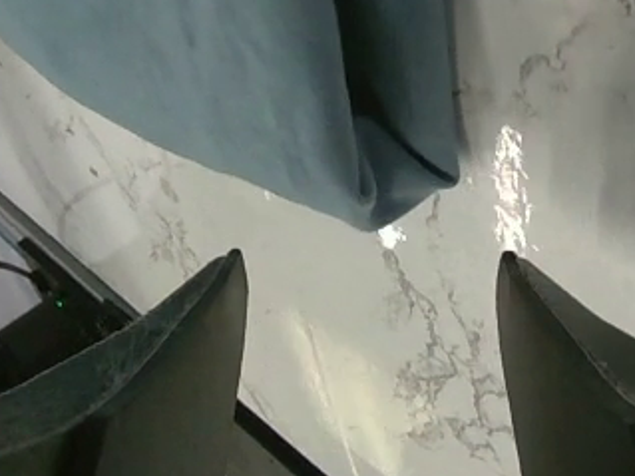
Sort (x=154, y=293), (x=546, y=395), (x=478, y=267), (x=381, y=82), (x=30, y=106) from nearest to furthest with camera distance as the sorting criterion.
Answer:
(x=546, y=395) < (x=381, y=82) < (x=478, y=267) < (x=30, y=106) < (x=154, y=293)

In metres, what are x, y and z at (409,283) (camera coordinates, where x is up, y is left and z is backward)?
(-0.013, -0.027, -0.228)

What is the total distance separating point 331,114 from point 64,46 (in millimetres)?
114

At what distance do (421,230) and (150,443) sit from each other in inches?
4.93

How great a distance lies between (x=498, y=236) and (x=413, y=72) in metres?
0.048

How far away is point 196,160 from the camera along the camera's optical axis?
0.191 meters

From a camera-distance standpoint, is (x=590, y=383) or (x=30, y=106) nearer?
(x=590, y=383)

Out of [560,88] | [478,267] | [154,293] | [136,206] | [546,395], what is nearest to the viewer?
[546,395]

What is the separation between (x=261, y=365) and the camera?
0.389 metres

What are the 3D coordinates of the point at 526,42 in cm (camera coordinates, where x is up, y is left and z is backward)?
(3.6, -3.9, -13.9)

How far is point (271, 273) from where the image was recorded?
0.307 metres

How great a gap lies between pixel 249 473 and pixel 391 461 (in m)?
0.230

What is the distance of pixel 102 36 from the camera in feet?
0.683

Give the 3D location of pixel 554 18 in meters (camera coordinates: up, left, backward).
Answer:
(0.038, -0.041, -0.131)

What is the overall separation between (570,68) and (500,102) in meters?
0.021

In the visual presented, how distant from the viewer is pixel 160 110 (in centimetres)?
19.4

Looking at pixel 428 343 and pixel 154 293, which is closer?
pixel 428 343

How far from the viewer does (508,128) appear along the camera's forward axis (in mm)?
156

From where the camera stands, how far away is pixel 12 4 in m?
0.237

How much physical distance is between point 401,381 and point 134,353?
185mm

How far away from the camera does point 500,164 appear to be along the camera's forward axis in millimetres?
165

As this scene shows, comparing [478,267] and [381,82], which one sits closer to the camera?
[381,82]

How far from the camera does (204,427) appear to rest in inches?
4.61
